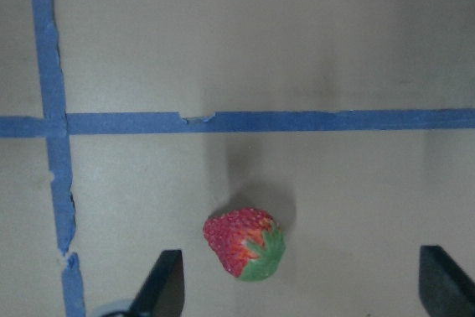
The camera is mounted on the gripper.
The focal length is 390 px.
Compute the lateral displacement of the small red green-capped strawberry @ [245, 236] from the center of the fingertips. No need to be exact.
0.02 m left
